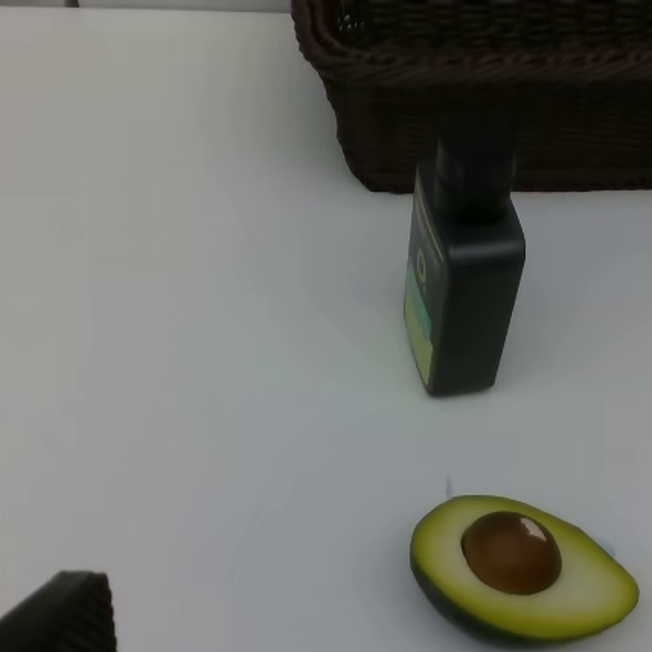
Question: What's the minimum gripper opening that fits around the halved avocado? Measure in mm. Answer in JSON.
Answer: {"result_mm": 57}

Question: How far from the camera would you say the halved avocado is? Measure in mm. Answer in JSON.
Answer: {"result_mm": 357}

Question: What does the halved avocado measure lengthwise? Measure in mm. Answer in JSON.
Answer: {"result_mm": 86}

